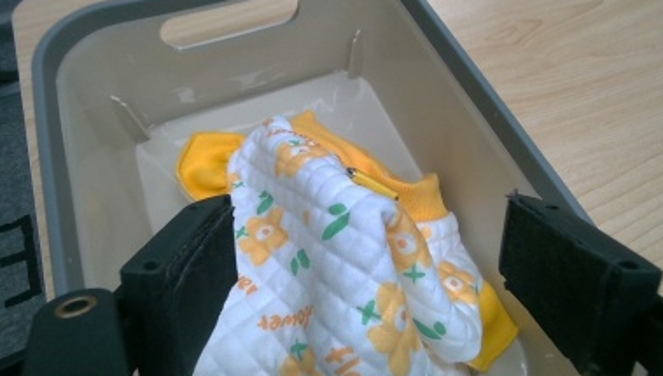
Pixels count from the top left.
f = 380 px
Is the spot at x=86, y=111 or is the spot at x=537, y=16 the farther one from the camera?
a) the spot at x=86, y=111 b) the spot at x=537, y=16
=> b)
Let me know the depth of the spot at x=649, y=90.
a) 47 centimetres b) 31 centimetres c) 73 centimetres
=> b)
Need the farther of the spot at x=595, y=168 and the spot at x=464, y=28 from the camera.
a) the spot at x=595, y=168 b) the spot at x=464, y=28
=> b)
Camera-to-spot at x=21, y=270 range?
a) 301 centimetres b) 84 centimetres c) 570 centimetres d) 159 centimetres
=> b)
How far away does the spot at x=273, y=6 sit from the point where this was shot?
a) 45 centimetres b) 31 centimetres c) 21 centimetres
=> b)
